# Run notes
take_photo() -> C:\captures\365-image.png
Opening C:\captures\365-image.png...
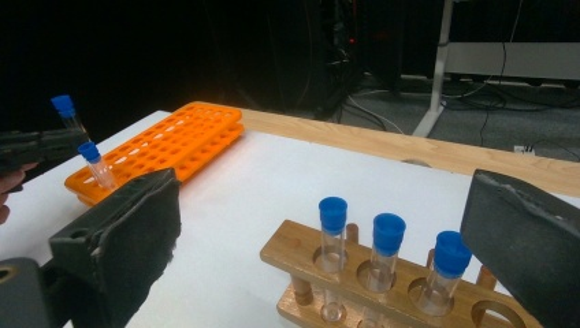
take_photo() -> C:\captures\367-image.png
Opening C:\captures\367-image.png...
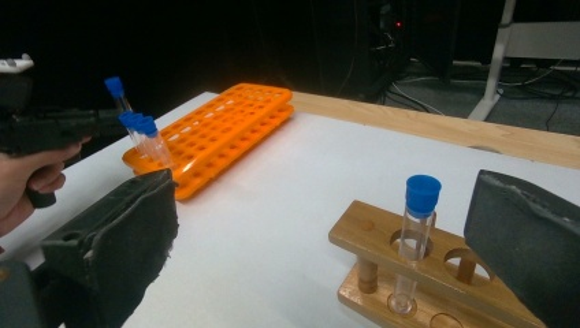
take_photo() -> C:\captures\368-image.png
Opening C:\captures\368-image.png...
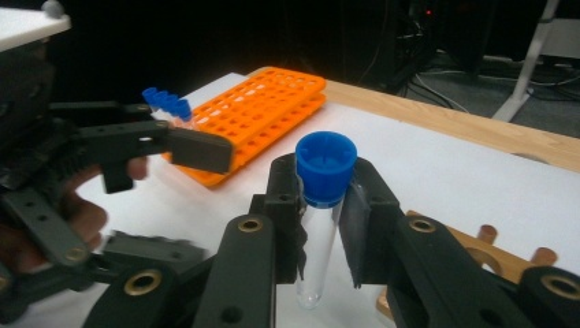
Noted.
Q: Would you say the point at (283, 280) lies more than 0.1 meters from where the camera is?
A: nope
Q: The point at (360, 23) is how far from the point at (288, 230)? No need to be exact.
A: approx. 1.5 meters
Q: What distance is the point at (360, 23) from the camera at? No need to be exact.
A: approx. 1.4 meters
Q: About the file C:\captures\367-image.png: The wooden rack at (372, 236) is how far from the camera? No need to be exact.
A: approx. 0.2 meters
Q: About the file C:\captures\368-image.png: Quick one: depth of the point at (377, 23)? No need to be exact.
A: approx. 1.4 meters
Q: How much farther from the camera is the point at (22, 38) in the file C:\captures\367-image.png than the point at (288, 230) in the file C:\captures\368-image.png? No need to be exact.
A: 0.7 meters
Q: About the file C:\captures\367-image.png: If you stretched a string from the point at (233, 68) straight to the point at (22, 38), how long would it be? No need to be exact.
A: approx. 0.9 meters
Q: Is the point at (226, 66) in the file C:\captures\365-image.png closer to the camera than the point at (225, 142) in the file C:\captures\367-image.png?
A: nope
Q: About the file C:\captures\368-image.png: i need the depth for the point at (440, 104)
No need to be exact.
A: approx. 1.6 meters
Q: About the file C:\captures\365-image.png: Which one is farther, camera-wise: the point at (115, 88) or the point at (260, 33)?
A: the point at (260, 33)
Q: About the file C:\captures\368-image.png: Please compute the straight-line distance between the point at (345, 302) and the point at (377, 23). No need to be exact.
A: approx. 1.4 meters
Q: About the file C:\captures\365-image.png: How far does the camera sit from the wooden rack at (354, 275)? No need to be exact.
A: approx. 0.2 meters
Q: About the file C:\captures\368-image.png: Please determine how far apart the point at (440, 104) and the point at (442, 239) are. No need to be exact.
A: approx. 1.7 meters
